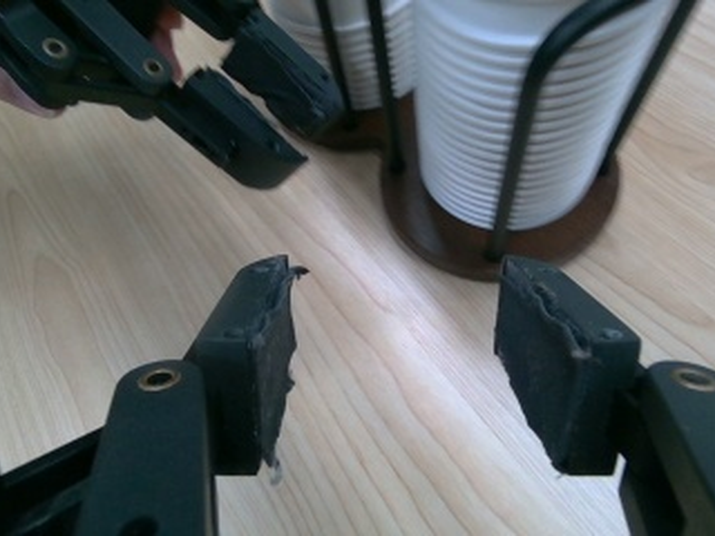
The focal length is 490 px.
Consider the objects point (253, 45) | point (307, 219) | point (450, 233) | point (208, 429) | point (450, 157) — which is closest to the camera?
point (208, 429)

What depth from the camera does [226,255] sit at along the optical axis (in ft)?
0.79

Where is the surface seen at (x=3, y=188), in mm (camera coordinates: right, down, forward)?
(-215, -48, 292)

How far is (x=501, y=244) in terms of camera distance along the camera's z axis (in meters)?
0.19

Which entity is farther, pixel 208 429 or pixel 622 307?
pixel 622 307

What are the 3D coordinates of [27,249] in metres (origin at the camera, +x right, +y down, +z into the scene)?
(-0.183, -0.011, 0.267)

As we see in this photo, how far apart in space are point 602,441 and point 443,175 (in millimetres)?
140

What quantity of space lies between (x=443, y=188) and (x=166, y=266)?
14.3 centimetres

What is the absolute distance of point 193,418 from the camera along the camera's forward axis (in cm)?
6.0

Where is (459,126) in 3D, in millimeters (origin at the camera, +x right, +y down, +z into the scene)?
(35, -49, 166)

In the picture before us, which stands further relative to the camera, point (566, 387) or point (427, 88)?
point (427, 88)

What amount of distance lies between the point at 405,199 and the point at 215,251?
98 mm

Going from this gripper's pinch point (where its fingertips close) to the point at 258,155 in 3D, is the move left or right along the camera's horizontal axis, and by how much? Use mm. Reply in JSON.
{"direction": "left", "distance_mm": 39}

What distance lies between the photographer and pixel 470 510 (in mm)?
175

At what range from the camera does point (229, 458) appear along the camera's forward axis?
0.07 metres

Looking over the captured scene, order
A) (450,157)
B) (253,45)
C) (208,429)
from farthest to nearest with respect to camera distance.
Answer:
(450,157) → (253,45) → (208,429)

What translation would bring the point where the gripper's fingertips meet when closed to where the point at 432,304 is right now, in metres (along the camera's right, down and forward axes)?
(0.024, 0.010, 0.100)

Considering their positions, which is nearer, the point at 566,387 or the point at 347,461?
the point at 566,387

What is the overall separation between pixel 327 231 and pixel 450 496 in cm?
12.8

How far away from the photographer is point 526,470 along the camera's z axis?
7.01 inches

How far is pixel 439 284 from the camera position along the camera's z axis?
21.6 centimetres

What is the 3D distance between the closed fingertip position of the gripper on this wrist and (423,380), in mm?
97

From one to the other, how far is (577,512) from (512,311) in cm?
11.7

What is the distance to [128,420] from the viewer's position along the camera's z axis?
0.196 feet

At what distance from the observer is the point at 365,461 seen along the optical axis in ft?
0.62

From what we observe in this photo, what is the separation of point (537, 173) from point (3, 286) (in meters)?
0.27

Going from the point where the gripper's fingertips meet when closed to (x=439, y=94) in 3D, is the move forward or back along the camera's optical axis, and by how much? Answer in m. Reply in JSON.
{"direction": "forward", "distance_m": 0.053}
